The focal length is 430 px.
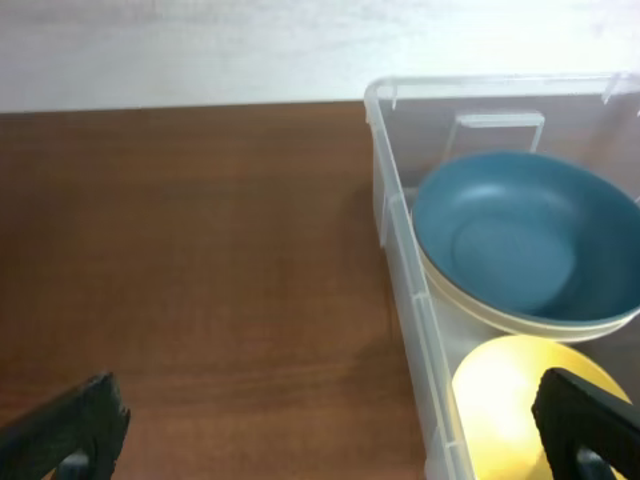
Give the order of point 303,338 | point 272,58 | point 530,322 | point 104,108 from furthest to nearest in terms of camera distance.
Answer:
1. point 104,108
2. point 272,58
3. point 303,338
4. point 530,322

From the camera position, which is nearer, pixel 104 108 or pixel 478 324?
pixel 478 324

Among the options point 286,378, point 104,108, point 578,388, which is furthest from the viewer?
point 104,108

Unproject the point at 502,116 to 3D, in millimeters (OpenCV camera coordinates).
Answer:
(180, -122, 422)

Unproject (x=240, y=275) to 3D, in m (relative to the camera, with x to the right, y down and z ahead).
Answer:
(-0.077, 0.034, 0.423)

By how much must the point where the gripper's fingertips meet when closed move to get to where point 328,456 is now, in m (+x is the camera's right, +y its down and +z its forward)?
(0.004, 0.126, 0.222)

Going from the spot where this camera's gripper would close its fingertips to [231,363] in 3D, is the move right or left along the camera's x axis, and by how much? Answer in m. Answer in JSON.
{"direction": "left", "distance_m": 0.076}

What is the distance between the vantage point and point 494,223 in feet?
1.40

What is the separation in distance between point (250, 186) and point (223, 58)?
186 mm

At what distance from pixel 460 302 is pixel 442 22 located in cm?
38.9

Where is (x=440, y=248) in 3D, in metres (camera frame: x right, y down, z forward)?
(0.111, 0.008, 0.396)

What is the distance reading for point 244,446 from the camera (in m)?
0.32

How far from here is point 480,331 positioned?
14.92 inches

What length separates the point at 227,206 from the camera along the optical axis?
1.589 feet

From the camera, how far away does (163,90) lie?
59.1 centimetres

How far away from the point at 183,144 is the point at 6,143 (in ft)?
0.74

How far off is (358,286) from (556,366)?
18.0cm

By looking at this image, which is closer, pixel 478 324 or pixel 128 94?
pixel 478 324

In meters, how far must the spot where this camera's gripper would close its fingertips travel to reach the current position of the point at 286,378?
0.28

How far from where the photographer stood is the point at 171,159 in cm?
53.6

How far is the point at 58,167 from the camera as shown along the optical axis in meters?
0.53

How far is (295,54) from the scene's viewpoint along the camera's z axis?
0.56 metres

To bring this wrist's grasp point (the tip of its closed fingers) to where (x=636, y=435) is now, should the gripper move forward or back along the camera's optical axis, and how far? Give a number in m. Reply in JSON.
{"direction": "back", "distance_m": 0.031}

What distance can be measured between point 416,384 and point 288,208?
0.23 m

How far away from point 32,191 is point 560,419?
0.57m

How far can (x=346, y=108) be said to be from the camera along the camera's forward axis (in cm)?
60.5

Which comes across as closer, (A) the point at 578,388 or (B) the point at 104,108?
(A) the point at 578,388
